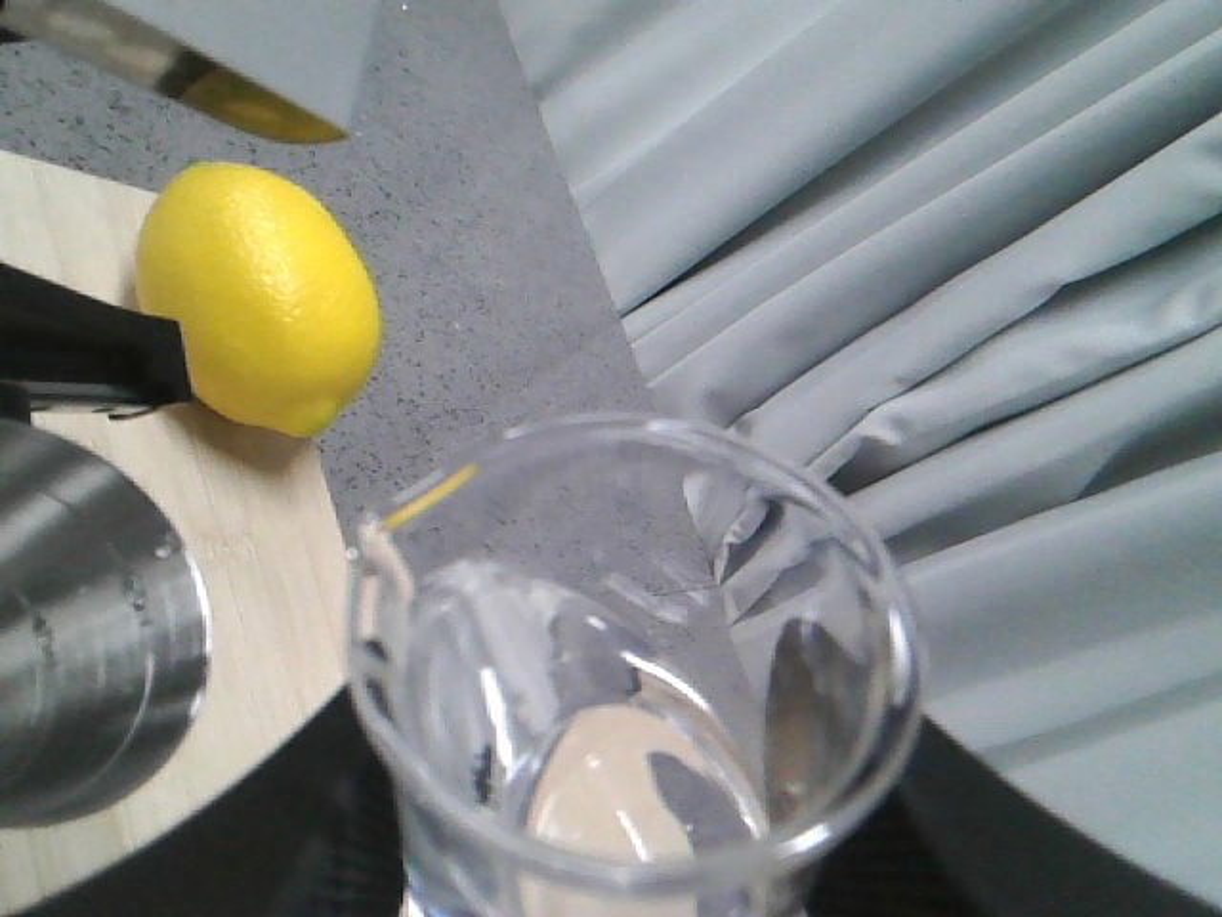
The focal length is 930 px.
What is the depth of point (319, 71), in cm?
12.6
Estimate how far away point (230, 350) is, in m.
0.266
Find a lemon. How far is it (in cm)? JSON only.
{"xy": [243, 258], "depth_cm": 26.5}
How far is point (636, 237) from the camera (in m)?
0.664
